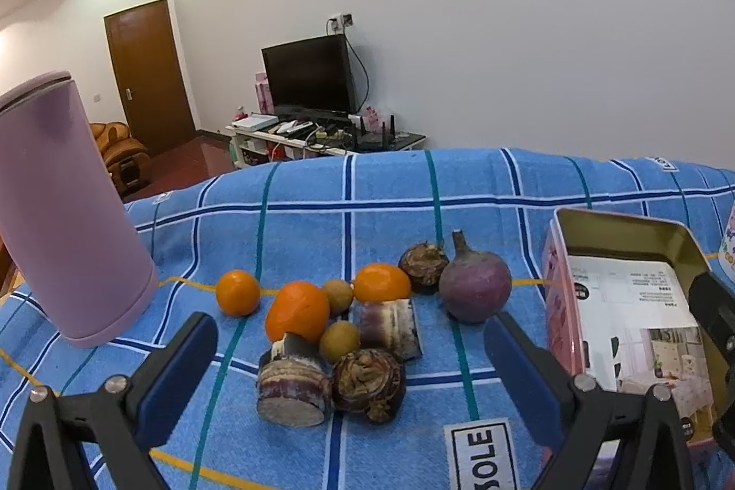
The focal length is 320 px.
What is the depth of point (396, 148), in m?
1.433
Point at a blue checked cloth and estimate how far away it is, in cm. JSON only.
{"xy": [254, 481], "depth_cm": 12.6}
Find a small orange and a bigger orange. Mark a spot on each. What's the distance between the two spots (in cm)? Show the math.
Small orange: pixel (237, 289), depth ≈ 23.2 cm
Bigger orange: pixel (380, 282), depth ≈ 21.8 cm
Difference in the image plane ≈ 10.7 cm
Depth difference = 23.2 - 21.8 = 1.4 cm
Distance = sqrt(difference in the image plane^2 + depth difference^2) = sqrt(10.7^2 + 1.4^2) = 10.8 cm
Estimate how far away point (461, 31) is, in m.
1.140
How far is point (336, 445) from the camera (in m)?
0.146
